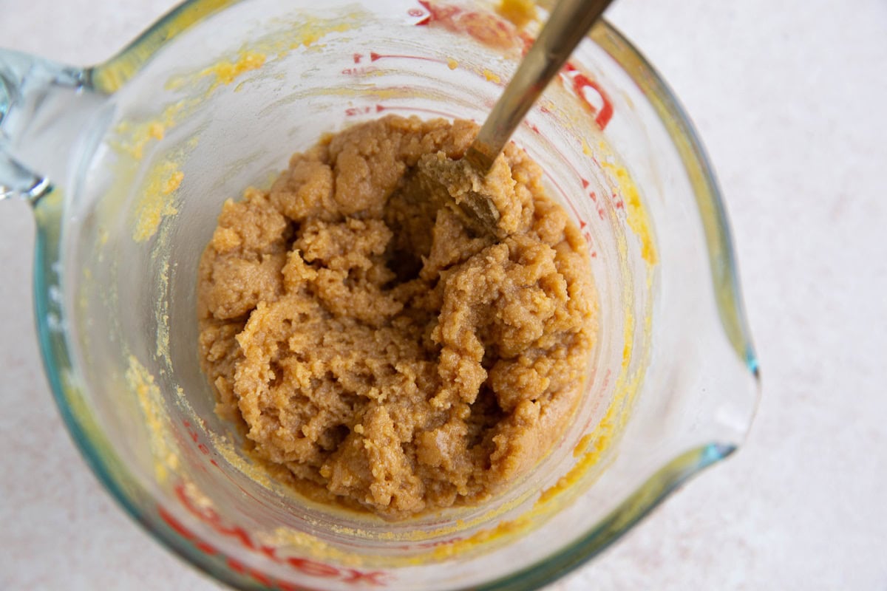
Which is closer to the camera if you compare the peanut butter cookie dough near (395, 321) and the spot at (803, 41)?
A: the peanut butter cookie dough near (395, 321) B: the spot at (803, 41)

A

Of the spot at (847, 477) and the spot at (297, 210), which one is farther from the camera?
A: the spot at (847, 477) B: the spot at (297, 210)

A

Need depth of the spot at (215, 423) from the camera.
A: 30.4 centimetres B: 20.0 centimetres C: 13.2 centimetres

B

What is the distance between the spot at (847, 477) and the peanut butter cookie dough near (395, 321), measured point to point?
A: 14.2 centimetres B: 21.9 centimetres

A

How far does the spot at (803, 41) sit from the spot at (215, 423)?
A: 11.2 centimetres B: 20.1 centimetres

B

